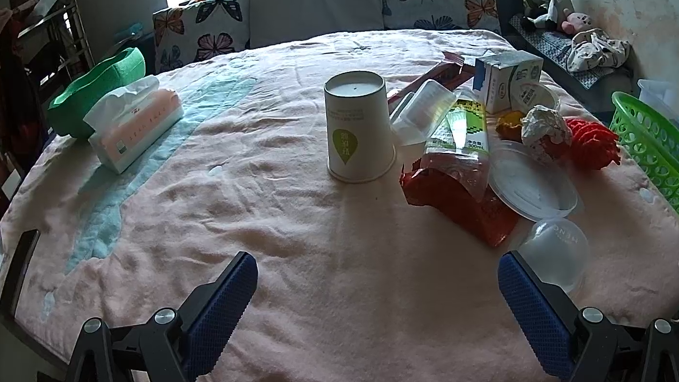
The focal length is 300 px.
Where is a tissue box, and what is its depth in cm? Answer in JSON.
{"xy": [505, 80], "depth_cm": 33.0}
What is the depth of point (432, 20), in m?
1.143
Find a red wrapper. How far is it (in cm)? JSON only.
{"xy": [489, 220], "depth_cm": 21.9}
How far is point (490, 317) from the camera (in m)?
0.171
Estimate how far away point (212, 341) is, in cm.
6.9
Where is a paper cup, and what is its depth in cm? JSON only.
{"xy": [360, 150], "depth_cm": 25.6}
